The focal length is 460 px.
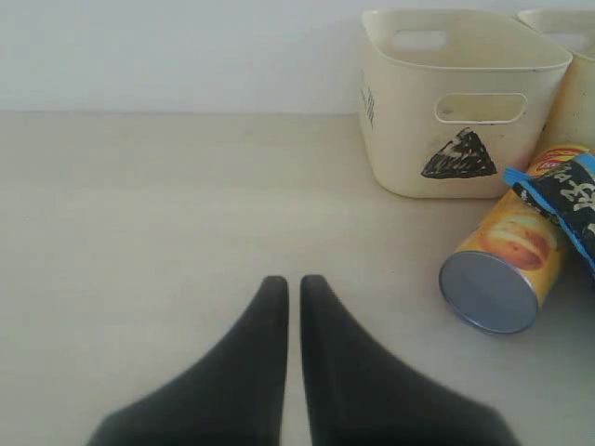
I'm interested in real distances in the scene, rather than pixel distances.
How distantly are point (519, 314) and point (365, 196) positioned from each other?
206 millimetres

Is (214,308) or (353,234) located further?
(353,234)

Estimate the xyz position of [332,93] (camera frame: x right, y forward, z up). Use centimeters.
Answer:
(5.2, 64.7, 15.4)

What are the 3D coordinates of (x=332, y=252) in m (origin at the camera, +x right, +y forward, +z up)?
(0.033, 0.408, -0.045)

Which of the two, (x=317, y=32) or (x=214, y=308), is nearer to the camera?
(x=214, y=308)

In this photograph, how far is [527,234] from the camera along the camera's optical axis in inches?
12.35

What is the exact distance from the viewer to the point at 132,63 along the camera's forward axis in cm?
63.2

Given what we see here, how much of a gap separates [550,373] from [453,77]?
22.9cm

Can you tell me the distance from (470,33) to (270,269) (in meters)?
0.40

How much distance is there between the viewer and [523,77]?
1.231 ft

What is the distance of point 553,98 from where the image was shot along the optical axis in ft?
1.36

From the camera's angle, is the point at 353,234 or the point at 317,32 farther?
the point at 317,32

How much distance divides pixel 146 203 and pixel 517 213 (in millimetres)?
344

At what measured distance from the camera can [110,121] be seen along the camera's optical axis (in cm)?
64.4

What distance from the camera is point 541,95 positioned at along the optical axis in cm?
39.6

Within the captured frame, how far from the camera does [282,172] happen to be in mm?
526

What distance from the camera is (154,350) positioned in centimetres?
32.1

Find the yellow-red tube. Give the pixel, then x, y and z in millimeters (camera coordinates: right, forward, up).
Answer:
(507,269), at (136, 297, -44)
